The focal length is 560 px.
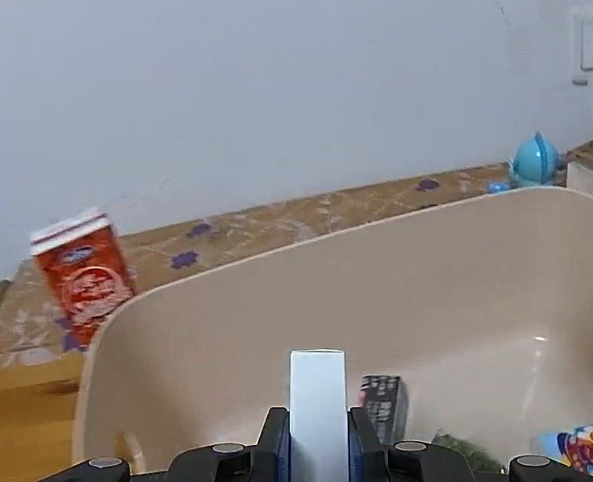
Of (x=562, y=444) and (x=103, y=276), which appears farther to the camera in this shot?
(x=103, y=276)

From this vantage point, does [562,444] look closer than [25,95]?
Yes

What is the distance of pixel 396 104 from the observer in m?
0.580

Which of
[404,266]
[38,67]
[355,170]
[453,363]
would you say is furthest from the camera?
[355,170]

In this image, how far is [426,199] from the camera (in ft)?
1.893

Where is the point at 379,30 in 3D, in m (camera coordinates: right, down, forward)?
(0.081, -0.214, 0.539)

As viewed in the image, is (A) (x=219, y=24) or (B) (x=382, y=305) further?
(A) (x=219, y=24)

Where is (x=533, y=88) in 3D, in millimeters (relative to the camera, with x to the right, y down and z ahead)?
(265, -176, 582)

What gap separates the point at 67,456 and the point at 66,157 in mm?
333

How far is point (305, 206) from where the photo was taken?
1.992 ft

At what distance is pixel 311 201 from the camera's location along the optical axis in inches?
24.15

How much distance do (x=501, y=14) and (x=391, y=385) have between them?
42.0 centimetres

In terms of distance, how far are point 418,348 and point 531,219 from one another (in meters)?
0.112

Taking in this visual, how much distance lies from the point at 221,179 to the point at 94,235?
10.19 inches

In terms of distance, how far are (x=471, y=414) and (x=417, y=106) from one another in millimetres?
358

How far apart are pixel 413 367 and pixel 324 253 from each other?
0.109m

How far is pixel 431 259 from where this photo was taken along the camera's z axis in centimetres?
33.3

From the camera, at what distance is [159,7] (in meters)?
0.506

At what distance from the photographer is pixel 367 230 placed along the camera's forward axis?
0.317 metres

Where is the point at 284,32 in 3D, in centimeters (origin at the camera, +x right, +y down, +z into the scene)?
(-1.3, -20.7, 53.3)

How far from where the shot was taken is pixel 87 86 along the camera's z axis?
0.536 meters

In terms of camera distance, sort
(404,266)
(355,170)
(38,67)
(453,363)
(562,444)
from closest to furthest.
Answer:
(562,444) < (404,266) < (453,363) < (38,67) < (355,170)

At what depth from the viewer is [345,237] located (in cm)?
31.6
